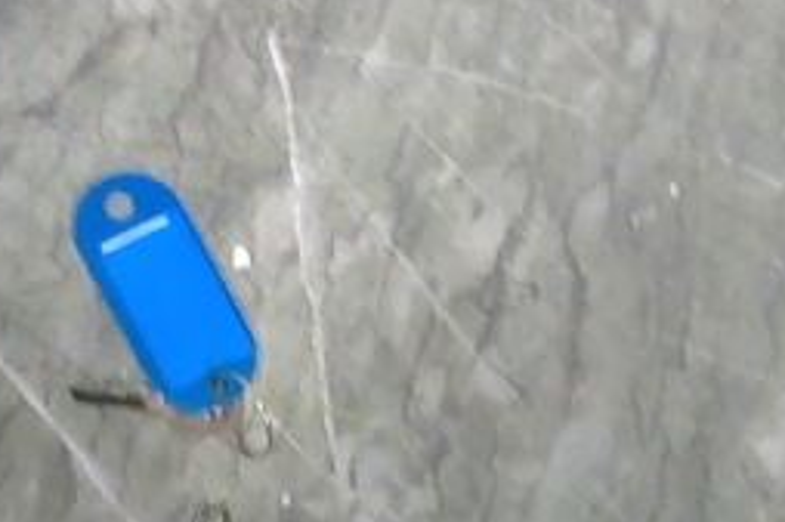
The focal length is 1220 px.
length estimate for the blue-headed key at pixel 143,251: 5 centimetres
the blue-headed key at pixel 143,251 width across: 2 centimetres
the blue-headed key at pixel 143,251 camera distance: 23 centimetres
